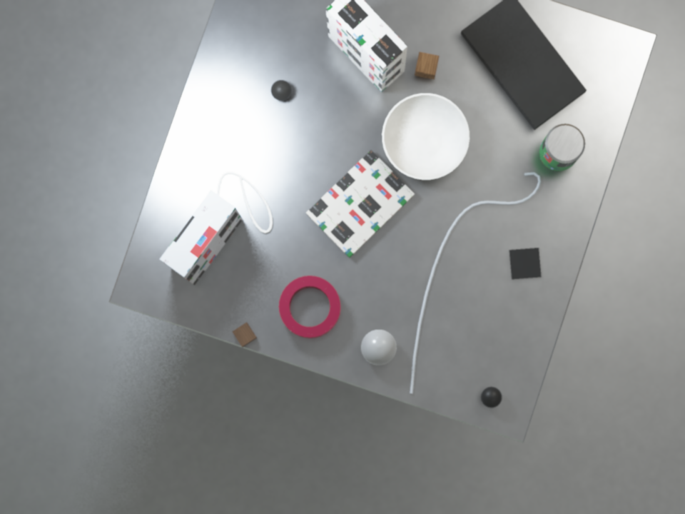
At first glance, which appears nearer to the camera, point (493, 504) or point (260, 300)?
point (260, 300)

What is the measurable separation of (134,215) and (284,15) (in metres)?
0.97

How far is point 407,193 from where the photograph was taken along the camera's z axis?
3.15 m

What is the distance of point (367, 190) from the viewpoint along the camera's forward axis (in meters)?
3.15

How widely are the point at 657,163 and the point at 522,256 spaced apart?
98.3 cm

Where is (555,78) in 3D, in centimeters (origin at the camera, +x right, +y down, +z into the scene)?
(40.5, -33.8, 316.7)

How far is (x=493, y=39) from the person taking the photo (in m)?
3.17

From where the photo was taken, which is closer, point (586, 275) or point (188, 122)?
point (188, 122)

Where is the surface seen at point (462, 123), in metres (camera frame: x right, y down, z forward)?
(0.226, -0.253, 3.148)

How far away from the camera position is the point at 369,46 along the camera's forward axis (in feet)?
9.77

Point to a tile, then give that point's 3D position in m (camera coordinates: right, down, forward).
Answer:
[525,263], at (0.347, 0.013, 3.157)

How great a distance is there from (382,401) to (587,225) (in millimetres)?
976

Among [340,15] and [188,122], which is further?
[188,122]

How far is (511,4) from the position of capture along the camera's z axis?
318.1 cm

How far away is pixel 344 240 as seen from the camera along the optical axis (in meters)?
3.15

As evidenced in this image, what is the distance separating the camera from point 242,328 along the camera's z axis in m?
3.13

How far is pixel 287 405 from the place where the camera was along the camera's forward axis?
3.98m

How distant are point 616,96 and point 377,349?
672 mm

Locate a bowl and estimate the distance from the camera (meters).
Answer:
(425, 136), 3.182 meters
